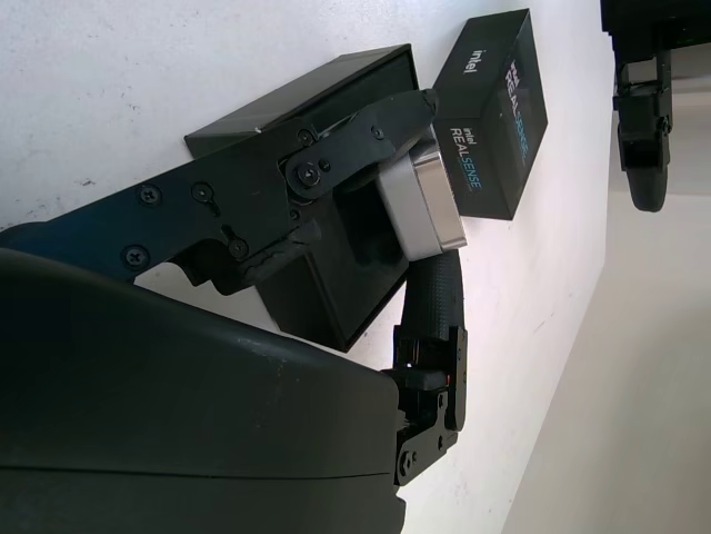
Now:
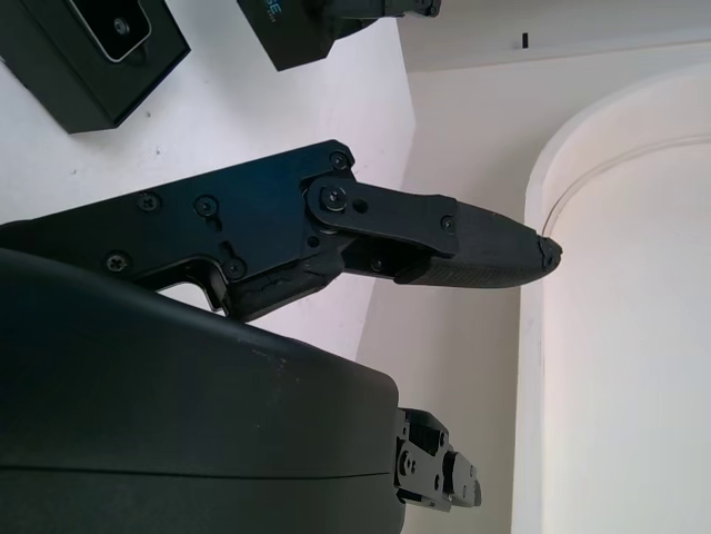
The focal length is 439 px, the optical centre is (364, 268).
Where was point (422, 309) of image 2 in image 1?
[584, 486]
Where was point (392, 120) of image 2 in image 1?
[588, 258]
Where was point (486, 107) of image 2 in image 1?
[687, 243]
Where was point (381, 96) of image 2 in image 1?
[584, 233]
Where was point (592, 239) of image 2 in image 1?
out of view
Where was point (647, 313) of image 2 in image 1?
out of view
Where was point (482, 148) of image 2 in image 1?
[680, 292]
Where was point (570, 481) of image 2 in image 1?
out of view
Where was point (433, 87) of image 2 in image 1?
[619, 209]
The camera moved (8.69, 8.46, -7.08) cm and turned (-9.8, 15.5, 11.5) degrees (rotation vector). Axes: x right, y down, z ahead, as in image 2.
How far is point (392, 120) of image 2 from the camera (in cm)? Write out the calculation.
In image 1: (588, 258)
Lens distortion: small
Corrected for the turn = (588, 258) rotated by (9.8, -15.5, -11.5) degrees = (445, 156)
Parallax in x = 445 − 392 = 53 px
Pixels from centre = 445 − 364 = 81 px
Depth = (focal length × move right − pixels from centre × move ahead) ÷ parallax = (439 × 8.69 − 81 × (-7.08)) ÷ 53 = (3814.91 − (-573.48)) ÷ 53 = 4388.39 ÷ 53 = 82.8 cm
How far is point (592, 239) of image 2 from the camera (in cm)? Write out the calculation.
In image 1: out of view, so can't triangulate
Depth ≈ 91.3 cm
